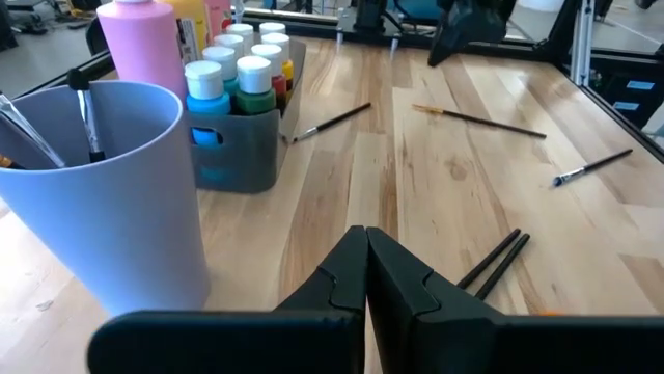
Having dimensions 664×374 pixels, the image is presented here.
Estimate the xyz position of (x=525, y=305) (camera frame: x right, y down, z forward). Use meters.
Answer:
(0.134, 0.081, 0.232)

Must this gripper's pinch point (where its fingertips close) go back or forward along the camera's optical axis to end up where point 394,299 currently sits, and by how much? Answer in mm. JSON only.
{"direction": "back", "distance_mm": 40}

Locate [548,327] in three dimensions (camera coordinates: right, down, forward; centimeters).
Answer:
(2.2, 1.4, 3.4)

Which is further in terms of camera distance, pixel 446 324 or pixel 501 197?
pixel 501 197

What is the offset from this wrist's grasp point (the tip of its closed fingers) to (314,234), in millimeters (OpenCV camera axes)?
(-26, 17, 162)

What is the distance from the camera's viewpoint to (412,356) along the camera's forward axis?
61 millimetres

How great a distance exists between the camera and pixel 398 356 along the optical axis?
69mm

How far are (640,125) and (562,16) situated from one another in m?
0.299

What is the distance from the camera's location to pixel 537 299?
237 mm

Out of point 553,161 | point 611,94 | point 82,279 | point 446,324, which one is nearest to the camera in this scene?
point 446,324

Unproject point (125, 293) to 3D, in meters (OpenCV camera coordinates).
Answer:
(-0.104, 0.052, 0.166)

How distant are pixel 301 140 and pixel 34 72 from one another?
10.777 feet

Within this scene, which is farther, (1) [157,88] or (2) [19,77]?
(2) [19,77]

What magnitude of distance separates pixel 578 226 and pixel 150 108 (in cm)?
34.5

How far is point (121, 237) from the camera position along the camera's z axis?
14.0 cm

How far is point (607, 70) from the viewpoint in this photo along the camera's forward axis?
2.094ft

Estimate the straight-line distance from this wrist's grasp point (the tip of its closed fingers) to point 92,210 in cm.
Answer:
10.3

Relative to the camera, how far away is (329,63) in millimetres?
570

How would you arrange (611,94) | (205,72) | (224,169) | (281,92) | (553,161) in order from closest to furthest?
1. (205,72)
2. (224,169)
3. (281,92)
4. (553,161)
5. (611,94)

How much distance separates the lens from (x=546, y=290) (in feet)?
0.798

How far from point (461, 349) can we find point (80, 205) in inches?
5.32

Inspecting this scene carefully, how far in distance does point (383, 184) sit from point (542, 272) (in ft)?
0.490

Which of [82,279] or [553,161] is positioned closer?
[82,279]

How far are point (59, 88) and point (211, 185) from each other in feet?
0.488

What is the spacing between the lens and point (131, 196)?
13.0 cm

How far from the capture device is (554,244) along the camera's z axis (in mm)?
280

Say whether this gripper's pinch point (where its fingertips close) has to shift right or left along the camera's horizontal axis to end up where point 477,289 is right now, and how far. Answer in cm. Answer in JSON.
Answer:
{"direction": "right", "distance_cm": 9.4}
